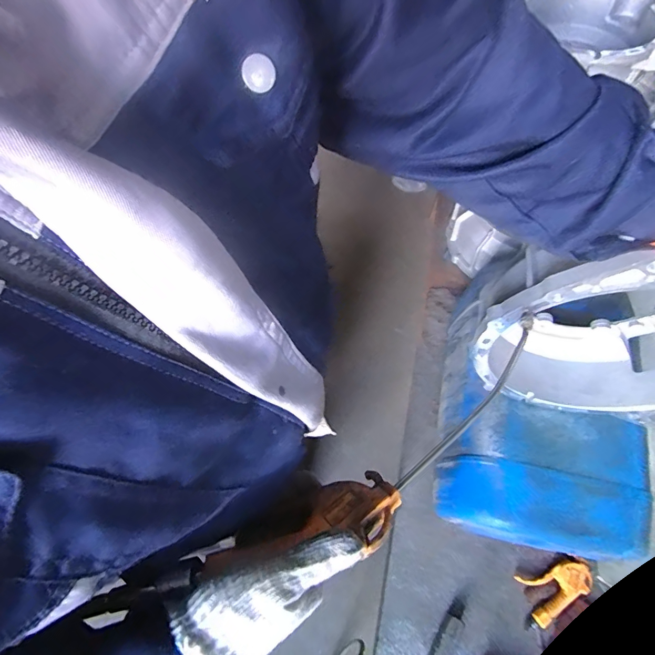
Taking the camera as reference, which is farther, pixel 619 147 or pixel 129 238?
pixel 619 147

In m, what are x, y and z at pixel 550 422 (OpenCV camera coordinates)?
(0.341, 0.146, 0.630)

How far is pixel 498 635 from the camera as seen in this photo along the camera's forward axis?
0.726 meters

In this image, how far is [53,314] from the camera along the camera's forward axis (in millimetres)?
143

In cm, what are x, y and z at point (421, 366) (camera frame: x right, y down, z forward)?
(21.1, 8.7, 91.8)

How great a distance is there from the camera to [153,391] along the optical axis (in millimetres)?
167

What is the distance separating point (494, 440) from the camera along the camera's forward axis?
2.023ft

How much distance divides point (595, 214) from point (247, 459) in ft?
1.027

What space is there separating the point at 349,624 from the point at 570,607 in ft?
1.851

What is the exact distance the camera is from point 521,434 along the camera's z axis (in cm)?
62.4

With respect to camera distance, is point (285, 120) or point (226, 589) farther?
point (226, 589)

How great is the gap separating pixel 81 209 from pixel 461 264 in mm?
924

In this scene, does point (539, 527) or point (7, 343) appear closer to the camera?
point (7, 343)

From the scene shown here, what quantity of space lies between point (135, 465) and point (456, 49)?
0.897ft

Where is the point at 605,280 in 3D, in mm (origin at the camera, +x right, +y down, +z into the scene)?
(260, -44, 385)

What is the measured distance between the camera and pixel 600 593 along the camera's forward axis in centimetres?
74.3

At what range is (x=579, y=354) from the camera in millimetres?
644

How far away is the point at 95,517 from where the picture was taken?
6.39 inches

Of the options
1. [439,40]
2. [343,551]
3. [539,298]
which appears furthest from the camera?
[539,298]

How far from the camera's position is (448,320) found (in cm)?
94.2

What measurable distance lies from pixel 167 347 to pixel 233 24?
5.09 inches

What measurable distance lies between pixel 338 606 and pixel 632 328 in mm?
982

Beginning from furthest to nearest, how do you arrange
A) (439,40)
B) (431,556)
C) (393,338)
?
(393,338)
(431,556)
(439,40)
